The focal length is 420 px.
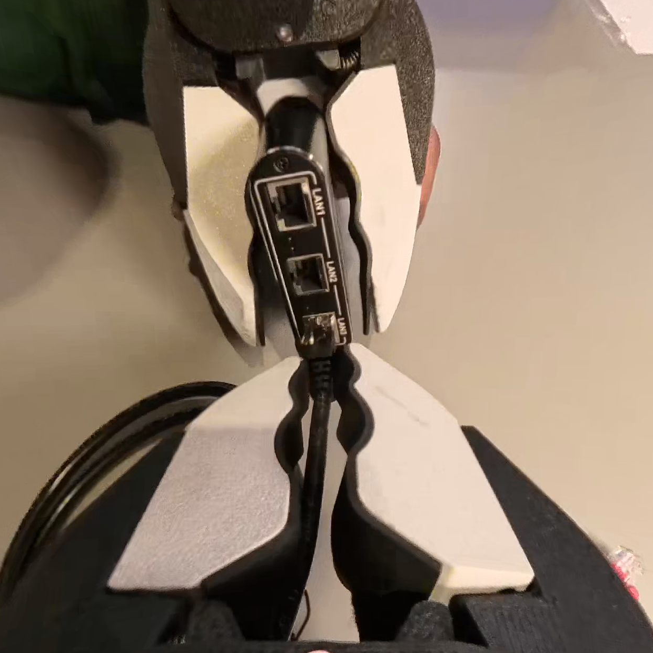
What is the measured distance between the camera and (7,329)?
0.205 m

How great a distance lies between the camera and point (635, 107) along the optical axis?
1.119 ft

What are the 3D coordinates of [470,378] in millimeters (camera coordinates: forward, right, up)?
(205, 70, -28)

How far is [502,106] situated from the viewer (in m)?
0.332

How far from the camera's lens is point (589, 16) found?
16.29 inches

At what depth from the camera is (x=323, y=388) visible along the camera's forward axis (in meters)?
0.136

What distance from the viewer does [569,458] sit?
184 millimetres

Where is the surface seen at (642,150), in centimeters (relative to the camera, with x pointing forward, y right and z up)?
(31.3, 21.7, 11.6)

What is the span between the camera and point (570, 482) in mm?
178

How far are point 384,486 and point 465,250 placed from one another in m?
0.201

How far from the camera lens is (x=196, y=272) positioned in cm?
23.1

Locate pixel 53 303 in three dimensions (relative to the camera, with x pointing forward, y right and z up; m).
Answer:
(0.215, -0.136, 0.009)

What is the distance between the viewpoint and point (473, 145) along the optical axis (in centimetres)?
30.5
